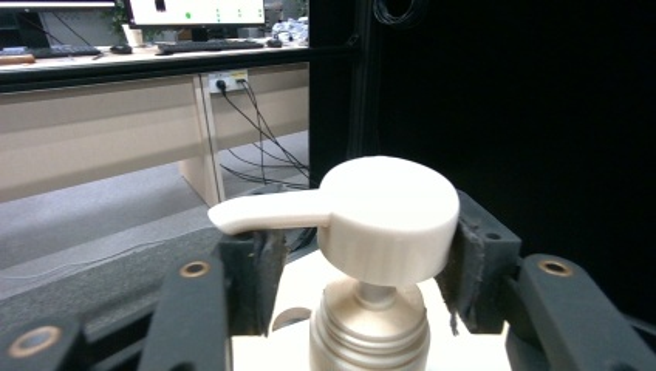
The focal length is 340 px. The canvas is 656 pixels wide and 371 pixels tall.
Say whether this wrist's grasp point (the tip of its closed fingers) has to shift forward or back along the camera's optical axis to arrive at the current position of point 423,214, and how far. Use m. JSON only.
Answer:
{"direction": "back", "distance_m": 0.033}

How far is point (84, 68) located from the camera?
730mm

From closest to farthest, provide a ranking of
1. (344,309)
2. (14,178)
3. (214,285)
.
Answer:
(214,285)
(344,309)
(14,178)

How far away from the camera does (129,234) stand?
1556 millimetres

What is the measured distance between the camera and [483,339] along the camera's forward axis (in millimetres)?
328

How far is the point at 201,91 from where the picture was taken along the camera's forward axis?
1.388 meters

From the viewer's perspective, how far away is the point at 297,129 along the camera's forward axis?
1.745m

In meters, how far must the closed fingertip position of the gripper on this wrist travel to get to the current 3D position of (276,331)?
0.267

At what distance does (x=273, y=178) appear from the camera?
1.959 meters

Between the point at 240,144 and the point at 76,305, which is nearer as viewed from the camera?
the point at 76,305

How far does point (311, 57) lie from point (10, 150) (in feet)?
3.440

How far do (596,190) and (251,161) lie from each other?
1.607 meters

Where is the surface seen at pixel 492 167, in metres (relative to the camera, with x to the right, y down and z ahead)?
(0.494, -0.055, 1.004)

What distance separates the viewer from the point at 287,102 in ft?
5.411

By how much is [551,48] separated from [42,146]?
1583 millimetres

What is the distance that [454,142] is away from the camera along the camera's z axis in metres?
1.072

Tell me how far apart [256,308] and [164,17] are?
5.630 feet

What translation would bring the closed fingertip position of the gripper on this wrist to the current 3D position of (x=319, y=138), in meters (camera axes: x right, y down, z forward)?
(-0.043, -0.192, 1.186)

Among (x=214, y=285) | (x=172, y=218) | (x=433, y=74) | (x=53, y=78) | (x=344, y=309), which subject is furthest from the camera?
(x=172, y=218)

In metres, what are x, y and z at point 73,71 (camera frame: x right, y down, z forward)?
(-0.550, -0.247, 0.719)

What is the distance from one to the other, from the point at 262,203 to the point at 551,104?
38.51 inches

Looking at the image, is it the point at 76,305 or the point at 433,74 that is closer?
the point at 433,74

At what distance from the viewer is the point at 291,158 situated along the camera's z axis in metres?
1.659

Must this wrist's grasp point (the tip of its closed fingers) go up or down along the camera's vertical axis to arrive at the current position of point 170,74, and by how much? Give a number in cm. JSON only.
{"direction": "up", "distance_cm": 28.7}

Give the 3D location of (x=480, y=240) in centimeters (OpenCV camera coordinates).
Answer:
(3.6, 1.3, 7.9)

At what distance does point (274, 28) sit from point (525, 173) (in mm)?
1387
